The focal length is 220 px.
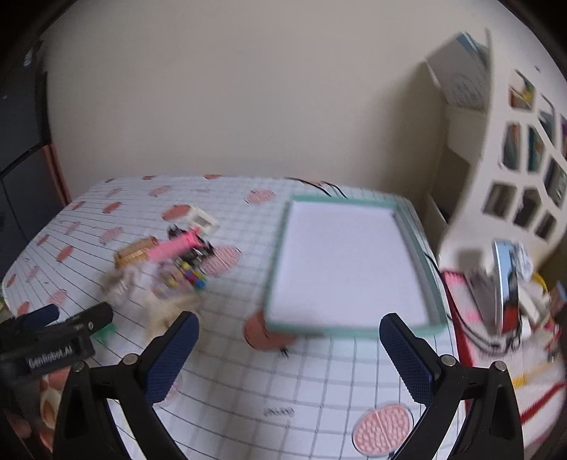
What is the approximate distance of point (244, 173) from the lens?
0.662 meters

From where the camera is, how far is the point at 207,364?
21.3 centimetres

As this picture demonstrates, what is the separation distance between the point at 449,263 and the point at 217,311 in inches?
16.11

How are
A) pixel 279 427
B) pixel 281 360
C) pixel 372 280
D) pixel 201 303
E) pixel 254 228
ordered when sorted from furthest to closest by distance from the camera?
pixel 254 228 → pixel 372 280 → pixel 201 303 → pixel 281 360 → pixel 279 427

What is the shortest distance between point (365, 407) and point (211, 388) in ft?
0.549

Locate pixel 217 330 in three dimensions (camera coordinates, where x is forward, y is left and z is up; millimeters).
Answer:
(248, 86, -100)

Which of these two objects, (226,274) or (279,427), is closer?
(279,427)

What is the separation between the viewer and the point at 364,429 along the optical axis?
0.513ft

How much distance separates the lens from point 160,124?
0.588 m

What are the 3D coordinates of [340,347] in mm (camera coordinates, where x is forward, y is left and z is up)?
(233, -63, -115)

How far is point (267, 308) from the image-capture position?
253 mm

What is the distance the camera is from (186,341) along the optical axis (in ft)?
0.296

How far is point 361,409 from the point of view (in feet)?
0.570

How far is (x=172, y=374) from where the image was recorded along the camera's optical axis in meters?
0.072

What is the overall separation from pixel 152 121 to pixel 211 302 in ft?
2.400

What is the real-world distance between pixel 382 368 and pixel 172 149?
0.847 metres

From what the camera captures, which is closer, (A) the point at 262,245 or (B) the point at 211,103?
(A) the point at 262,245
